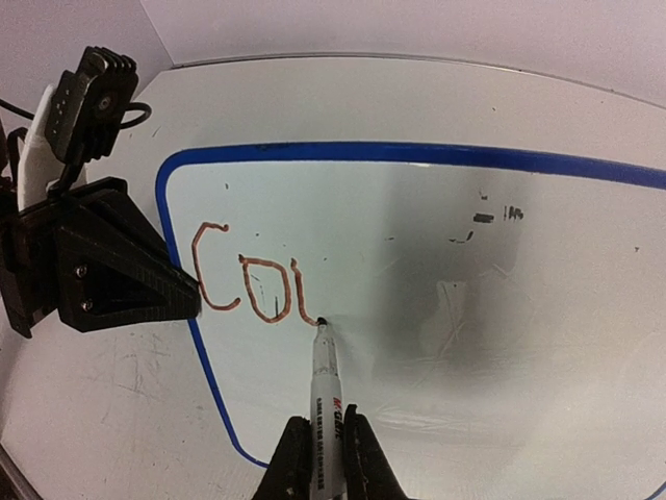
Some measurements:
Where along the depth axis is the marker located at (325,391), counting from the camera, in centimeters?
That's 10.0 centimeters.
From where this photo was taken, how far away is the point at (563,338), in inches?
The camera is 4.4 inches from the point at (563,338).
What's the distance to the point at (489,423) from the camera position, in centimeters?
It's roughly 14.3 centimeters from the lens.
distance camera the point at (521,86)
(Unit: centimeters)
Somewhere near 39.5 centimeters.
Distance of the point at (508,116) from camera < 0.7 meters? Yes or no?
yes
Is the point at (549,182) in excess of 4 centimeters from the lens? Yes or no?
yes
